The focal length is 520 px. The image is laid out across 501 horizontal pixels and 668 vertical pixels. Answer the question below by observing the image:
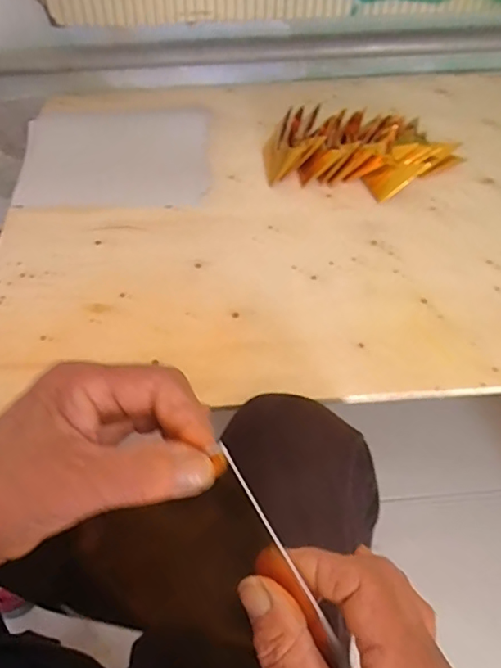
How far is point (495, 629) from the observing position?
33.05 inches

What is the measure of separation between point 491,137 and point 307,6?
0.347 meters

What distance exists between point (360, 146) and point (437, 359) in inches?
12.88

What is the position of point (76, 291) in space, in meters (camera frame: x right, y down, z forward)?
(-0.206, -0.051, 0.617)

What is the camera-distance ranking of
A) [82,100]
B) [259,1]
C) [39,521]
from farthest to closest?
[82,100] > [259,1] > [39,521]

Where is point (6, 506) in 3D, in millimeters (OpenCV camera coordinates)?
(-87, 62, 187)

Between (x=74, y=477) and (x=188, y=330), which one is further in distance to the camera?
(x=188, y=330)

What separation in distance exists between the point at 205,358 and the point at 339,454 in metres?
0.181

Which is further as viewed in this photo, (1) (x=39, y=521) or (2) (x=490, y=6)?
(2) (x=490, y=6)

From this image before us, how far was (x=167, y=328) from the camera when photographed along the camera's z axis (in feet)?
1.899

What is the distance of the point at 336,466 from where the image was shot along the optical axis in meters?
0.427

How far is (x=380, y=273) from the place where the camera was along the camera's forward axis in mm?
624

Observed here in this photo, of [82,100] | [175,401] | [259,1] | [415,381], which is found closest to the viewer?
[175,401]

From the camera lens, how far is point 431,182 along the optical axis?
727 millimetres

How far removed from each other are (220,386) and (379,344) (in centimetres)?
17.7

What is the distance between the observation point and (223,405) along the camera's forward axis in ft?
1.694

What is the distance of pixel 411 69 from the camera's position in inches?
36.94

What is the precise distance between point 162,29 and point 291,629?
834mm

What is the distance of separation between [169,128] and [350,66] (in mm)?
356

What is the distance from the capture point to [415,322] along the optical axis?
0.577 m

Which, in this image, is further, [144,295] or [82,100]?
[82,100]

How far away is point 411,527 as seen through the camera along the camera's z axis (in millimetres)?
887

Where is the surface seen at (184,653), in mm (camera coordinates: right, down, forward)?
(-47, 230, 375)
